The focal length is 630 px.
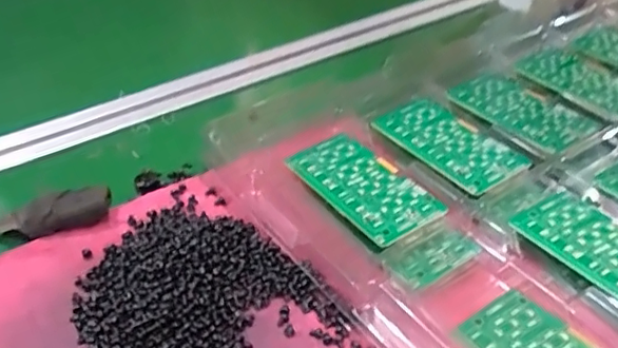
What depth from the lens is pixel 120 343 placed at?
298 mm

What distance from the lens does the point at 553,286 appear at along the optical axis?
0.322 m

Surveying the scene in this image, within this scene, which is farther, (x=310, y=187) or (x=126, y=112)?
(x=126, y=112)

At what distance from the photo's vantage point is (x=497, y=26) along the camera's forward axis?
507mm

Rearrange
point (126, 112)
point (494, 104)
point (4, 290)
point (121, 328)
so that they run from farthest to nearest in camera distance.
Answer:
point (126, 112) > point (494, 104) > point (4, 290) > point (121, 328)

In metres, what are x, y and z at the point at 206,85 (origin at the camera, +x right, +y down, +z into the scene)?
(-0.082, -0.070, 0.502)

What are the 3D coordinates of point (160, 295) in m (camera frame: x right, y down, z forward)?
(-0.073, 0.060, 0.311)

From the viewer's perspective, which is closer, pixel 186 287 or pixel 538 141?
pixel 186 287

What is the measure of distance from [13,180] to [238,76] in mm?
187

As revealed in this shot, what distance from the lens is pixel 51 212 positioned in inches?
14.20

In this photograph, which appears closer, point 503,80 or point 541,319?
point 541,319

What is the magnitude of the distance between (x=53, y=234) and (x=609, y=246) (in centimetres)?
30.3

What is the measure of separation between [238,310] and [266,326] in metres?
0.016

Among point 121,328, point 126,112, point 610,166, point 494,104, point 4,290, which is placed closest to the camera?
point 121,328

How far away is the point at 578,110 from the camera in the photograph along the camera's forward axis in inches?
16.62

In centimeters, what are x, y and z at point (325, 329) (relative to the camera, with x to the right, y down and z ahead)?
(0.8, 7.6, 31.1)

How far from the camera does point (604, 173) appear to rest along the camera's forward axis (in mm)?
380

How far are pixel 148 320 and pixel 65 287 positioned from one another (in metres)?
0.058

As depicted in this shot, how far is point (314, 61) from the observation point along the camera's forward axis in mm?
530

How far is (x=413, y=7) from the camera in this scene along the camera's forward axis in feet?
2.003

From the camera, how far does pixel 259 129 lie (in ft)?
1.444

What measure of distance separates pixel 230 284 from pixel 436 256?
108mm

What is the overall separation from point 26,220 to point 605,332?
310mm
